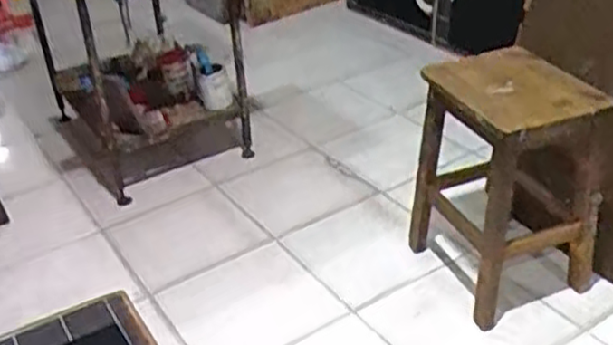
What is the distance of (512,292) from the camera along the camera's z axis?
193.4 cm

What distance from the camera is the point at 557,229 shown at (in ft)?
6.00

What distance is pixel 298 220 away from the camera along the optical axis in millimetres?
2306

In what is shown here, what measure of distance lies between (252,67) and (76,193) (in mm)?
804

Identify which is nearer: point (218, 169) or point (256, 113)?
point (218, 169)

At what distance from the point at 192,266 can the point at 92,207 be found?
0.47 m

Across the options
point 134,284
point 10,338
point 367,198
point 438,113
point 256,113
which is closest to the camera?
point 10,338

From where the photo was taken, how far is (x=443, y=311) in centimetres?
188.4

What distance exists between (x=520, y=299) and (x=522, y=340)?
0.547ft

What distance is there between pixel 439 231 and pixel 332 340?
0.48 meters

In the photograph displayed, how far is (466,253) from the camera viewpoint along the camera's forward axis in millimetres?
2098

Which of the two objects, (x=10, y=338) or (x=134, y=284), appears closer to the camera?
(x=10, y=338)

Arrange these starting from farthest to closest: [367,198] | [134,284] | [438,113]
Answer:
[367,198], [134,284], [438,113]

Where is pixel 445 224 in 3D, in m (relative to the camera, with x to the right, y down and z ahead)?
(0.402, 0.149, 2.083)

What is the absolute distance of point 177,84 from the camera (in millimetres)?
2651

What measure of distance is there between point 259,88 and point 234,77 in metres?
0.28

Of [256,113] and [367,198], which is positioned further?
[256,113]

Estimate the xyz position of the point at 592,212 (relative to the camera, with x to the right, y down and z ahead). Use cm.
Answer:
(70.2, 9.8, 176.6)

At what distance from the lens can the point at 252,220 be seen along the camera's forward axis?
2.31 metres

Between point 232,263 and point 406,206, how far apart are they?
59.0cm

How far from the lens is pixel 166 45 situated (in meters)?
2.58

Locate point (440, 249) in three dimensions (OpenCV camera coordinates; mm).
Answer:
(388, 223, 2094)

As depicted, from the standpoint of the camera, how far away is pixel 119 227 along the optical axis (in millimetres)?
2382
